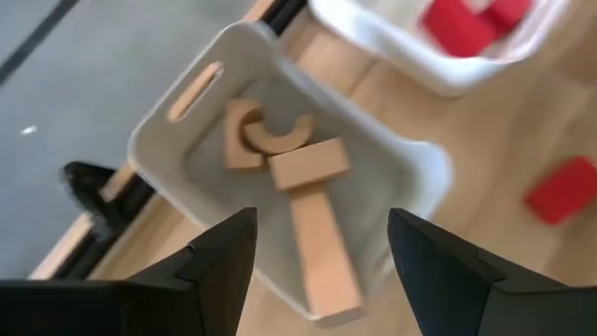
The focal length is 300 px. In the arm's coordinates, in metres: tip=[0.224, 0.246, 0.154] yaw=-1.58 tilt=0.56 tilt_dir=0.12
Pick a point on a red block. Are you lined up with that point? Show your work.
Red block: pixel (564, 191)
Where the gripper would land: (327, 229)
Gap right in the picture ≈ 0.202 m
Gap up in the picture ≈ 0.031 m
Picture right, in the arm's axes = (cos(yaw), sin(yaw)) = (cos(-1.58), sin(-1.58)) = (-0.009, -1.000)
Picture up, in the arm's axes = (-sin(yaw), cos(yaw)) = (1.000, -0.009)
Move = gap right · picture right + gap up · picture up = 0.202 · (-0.009, -1.000) + 0.031 · (1.000, -0.009) = (0.029, -0.202) m
Goal = tip + move = (0.224, 0.246) + (0.029, -0.202) = (0.253, 0.044) m
Length of the move = √(0.029² + (-0.202)²) = 0.204 m
Lined up (within 0.02 m)? 0.204 ≥ 0.02, so no
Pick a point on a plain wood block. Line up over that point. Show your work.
Plain wood block: pixel (313, 163)
Where the gripper would land: (327, 229)
Gap right in the picture ≈ -0.011 m
Gap up in the picture ≈ 0.056 m
Picture right, in the arm's axes = (cos(yaw), sin(yaw)) = (cos(-1.58), sin(-1.58)) = (-0.009, -1.000)
Picture up, in the arm's axes = (-sin(yaw), cos(yaw)) = (1.000, -0.009)
Move = gap right · picture right + gap up · picture up = -0.011 · (-0.009, -1.000) + 0.056 · (1.000, -0.009) = (0.056, 0.010) m
Goal = tip + move = (0.224, 0.246) + (0.056, 0.010) = (0.280, 0.256) m
Length of the move = √(0.056² + 0.010²) = 0.057 m
Already lined up (within 0.02 m)? 0.057 ≥ 0.02, so no
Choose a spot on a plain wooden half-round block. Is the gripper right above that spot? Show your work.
Plain wooden half-round block: pixel (270, 144)
Where the gripper would land: (327, 229)
Gap right in the picture ≈ -0.048 m
Gap up in the picture ≈ 0.074 m
Picture right, in the arm's axes = (cos(yaw), sin(yaw)) = (cos(-1.58), sin(-1.58)) = (-0.009, -1.000)
Picture up, in the arm's axes = (-sin(yaw), cos(yaw)) = (1.000, -0.009)
Move = gap right · picture right + gap up · picture up = -0.048 · (-0.009, -1.000) + 0.074 · (1.000, -0.009) = (0.074, 0.047) m
Goal = tip + move = (0.224, 0.246) + (0.074, 0.047) = (0.298, 0.293) m
Length of the move = √(0.074² + 0.047²) = 0.088 m
Lined up (within 0.02 m)? 0.088 ≥ 0.02, so no
